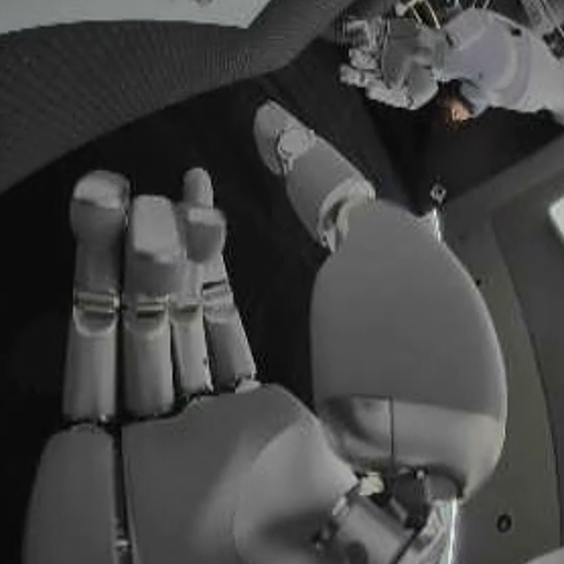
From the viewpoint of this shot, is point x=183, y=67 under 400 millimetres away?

yep

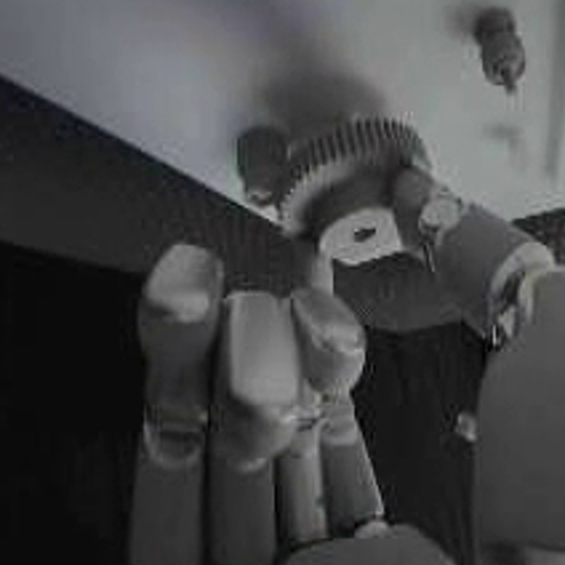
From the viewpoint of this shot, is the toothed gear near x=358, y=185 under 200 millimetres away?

yep

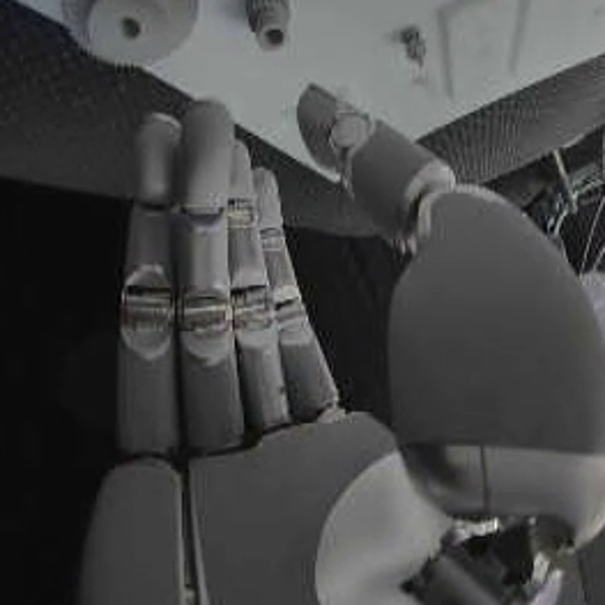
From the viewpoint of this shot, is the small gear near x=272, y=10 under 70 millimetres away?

nope

